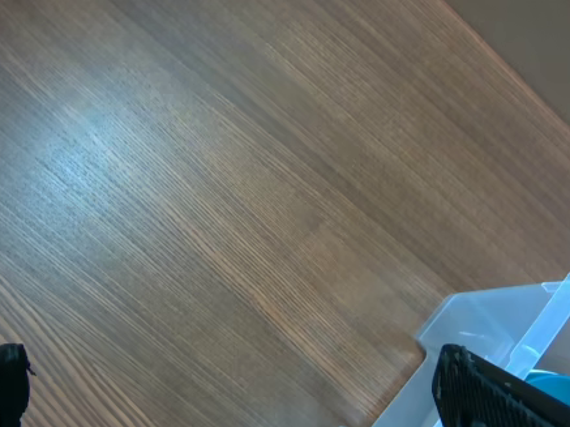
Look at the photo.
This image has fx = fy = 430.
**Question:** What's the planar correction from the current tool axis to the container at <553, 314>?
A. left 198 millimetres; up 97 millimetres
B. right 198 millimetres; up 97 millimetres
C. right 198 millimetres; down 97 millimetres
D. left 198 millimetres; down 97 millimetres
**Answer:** C. right 198 millimetres; down 97 millimetres

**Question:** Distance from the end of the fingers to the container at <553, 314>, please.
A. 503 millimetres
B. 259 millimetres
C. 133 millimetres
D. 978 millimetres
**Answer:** B. 259 millimetres

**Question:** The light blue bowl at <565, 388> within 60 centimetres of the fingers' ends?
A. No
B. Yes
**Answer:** B. Yes

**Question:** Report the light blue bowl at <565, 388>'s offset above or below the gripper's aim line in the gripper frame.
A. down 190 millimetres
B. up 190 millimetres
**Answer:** A. down 190 millimetres

